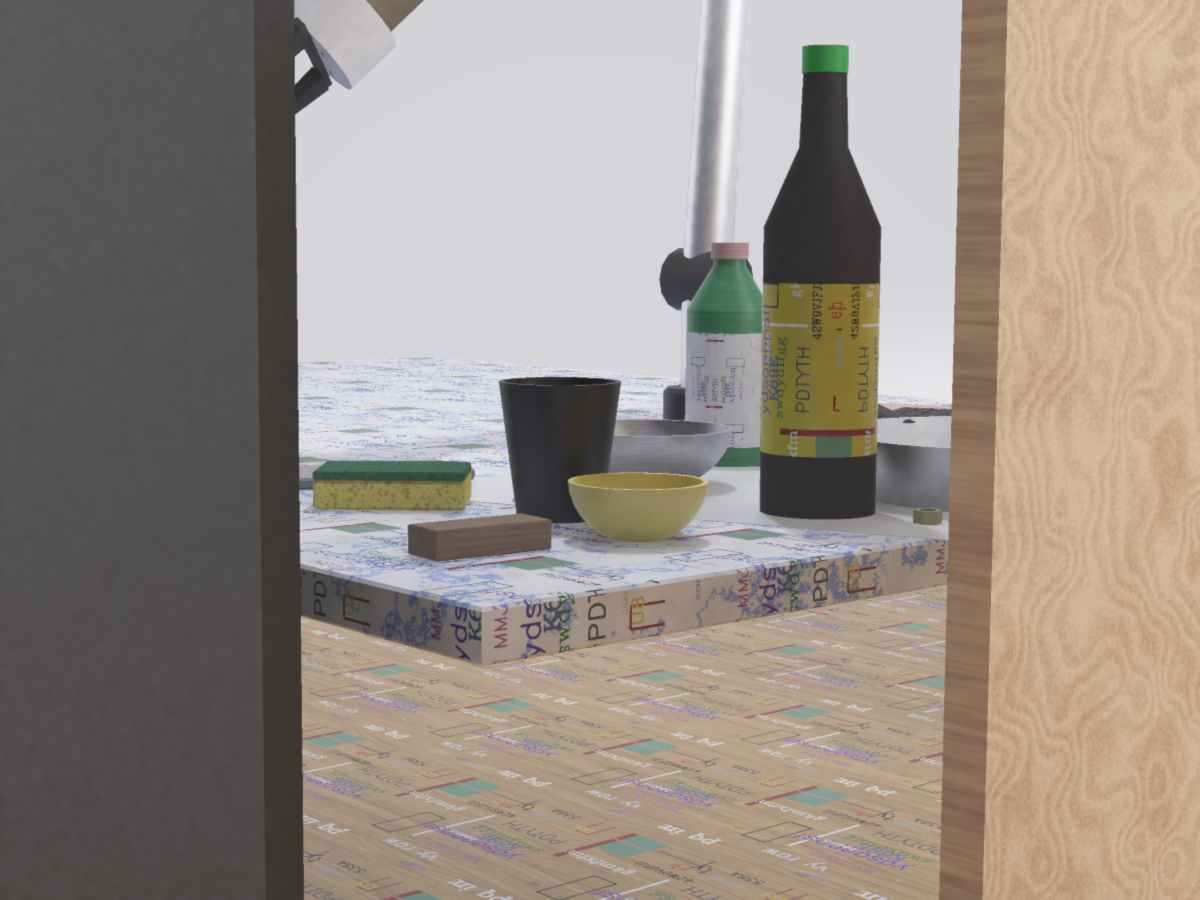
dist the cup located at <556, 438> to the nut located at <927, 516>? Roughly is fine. I get 24 cm.
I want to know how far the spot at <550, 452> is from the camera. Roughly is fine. Close to 121 cm.
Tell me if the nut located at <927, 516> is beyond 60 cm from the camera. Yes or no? yes
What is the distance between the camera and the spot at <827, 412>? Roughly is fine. Maybe 124 cm.
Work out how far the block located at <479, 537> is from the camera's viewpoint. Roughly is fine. Somewhere near 109 cm.
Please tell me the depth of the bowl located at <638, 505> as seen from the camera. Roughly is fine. Around 113 cm.
